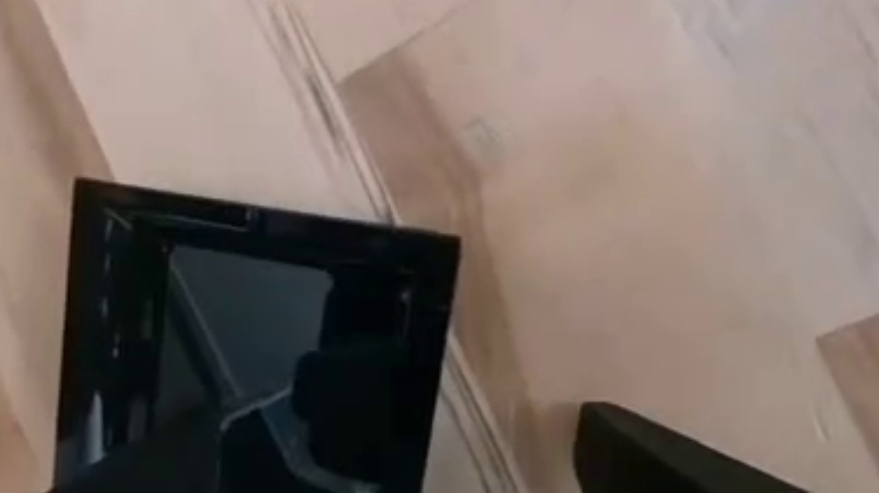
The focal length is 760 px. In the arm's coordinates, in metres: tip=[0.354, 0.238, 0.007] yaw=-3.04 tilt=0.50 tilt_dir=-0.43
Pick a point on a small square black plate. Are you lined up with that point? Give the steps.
Small square black plate: pixel (255, 311)
Spot straight below the gripper: (414, 428)
Error right in the picture ≈ -0.027 m
Error up in the picture ≈ 0.016 m
Picture right, in the arm's axes = (cos(yaw), sin(yaw)) = (cos(-3.04), sin(-3.04)) = (-0.995, -0.101)
Picture up, in the arm's axes = (-sin(yaw), cos(yaw)) = (0.101, -0.995)
Move = error right · picture right + error up · picture up = -0.027 · (-0.995, -0.101) + 0.016 · (0.101, -0.995) = (0.028, -0.013) m
New position = tip + move = (0.354, 0.238) + (0.028, -0.013) = (0.382, 0.225) m
Length of the move = √(0.028² + (-0.013)²) = 0.031 m
Lined up (within 0.02 m)? 0.031 ≥ 0.02, so no
